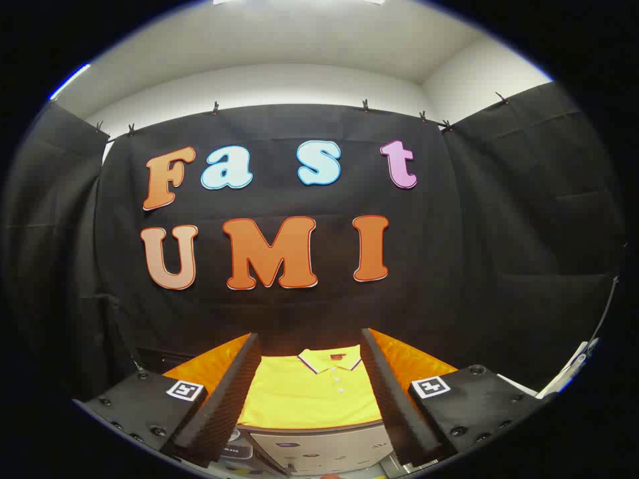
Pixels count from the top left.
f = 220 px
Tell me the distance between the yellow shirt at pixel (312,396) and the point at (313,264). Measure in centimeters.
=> roughly 69.4 centimeters
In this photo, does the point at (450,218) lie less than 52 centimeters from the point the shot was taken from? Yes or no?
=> no
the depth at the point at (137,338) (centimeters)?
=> roughly 82.5 centimeters
